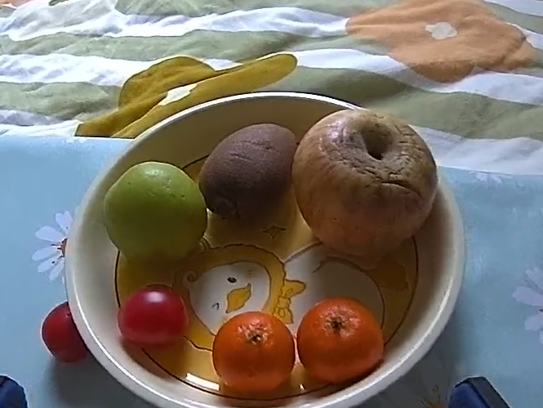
To grasp the red tomato at [151, 318], the gripper must open about 3.3 cm.
Looking at the bowl and the red tomato at [151, 318], what sits nearer the lens is the red tomato.
Measured across, the green fruit at [156, 218] comes to 5.3 cm.
The green fruit at [156, 218] lies at a distance from the red tomato at [151, 318] of about 5.0 cm.
The estimated distance from the brown apple at [364, 178] to the bowl at [273, 266] is 7.5 cm.
